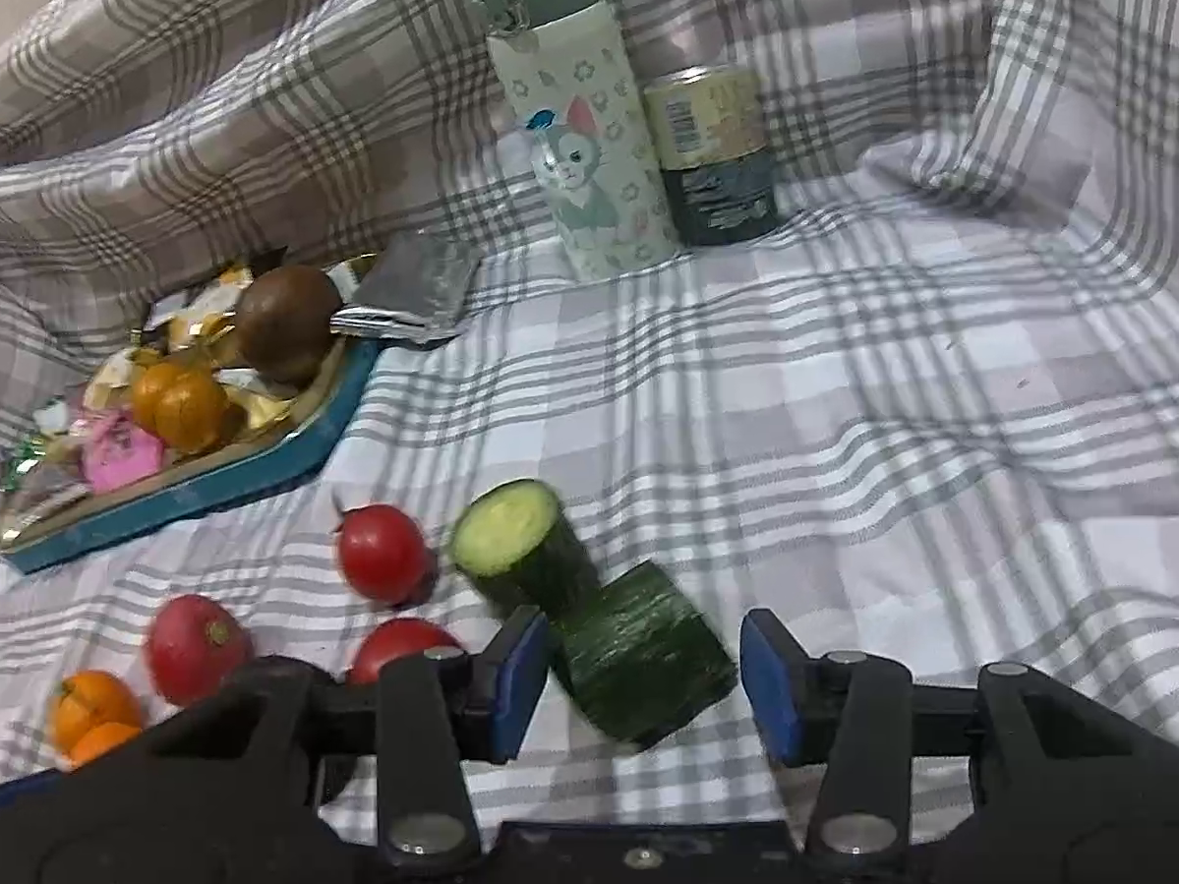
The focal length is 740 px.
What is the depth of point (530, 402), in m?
0.311
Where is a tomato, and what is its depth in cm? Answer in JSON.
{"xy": [384, 560], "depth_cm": 23.0}
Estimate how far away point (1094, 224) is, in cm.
28.3
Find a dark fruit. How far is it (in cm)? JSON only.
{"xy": [286, 307], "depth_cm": 33.4}
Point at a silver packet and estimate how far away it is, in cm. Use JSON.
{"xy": [412, 294], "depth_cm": 37.9}
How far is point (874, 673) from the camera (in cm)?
9.1
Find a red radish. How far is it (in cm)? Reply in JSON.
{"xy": [194, 644], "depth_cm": 21.3}
